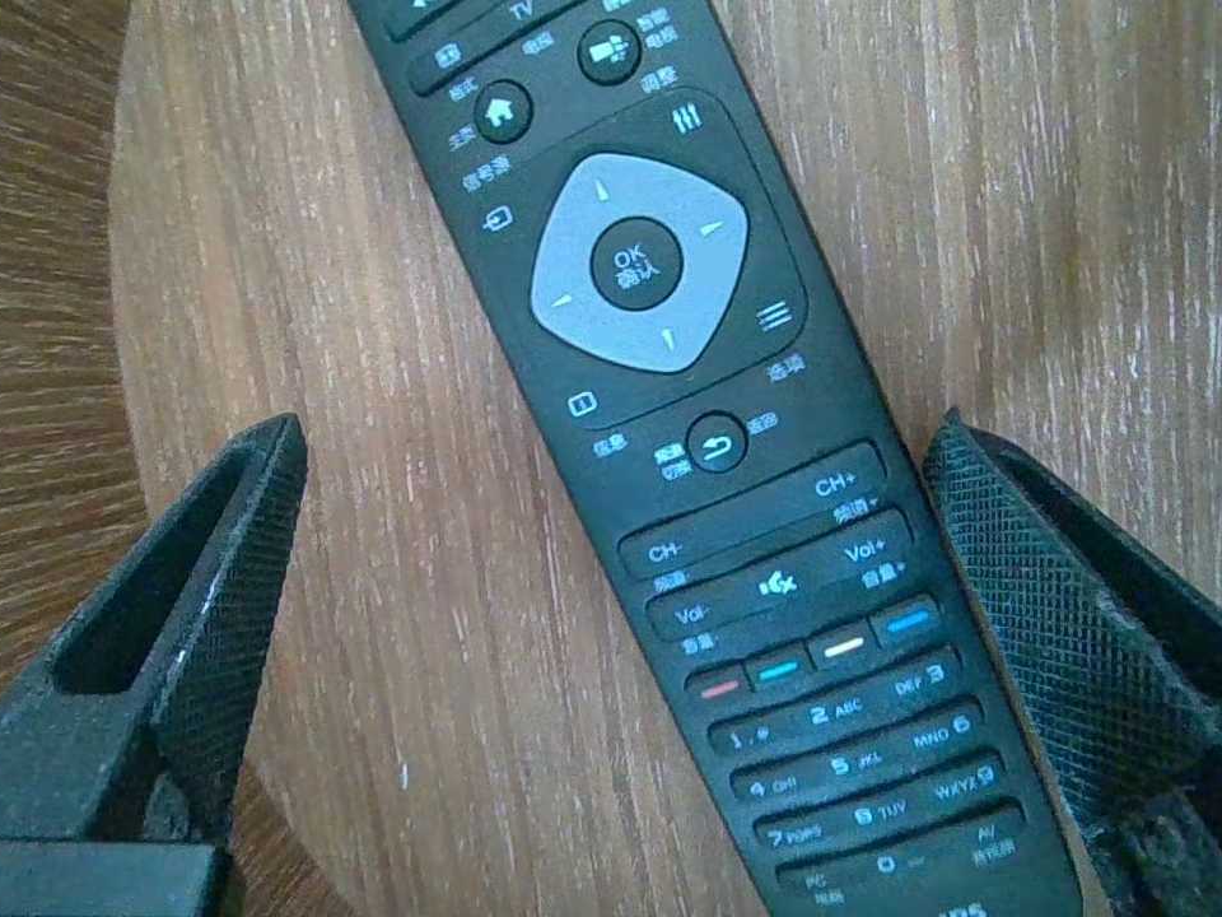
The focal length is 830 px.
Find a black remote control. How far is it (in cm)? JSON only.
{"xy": [573, 103], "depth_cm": 12.3}
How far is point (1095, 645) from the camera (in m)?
0.078
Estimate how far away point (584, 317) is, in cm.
12.6
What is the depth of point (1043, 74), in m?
0.122
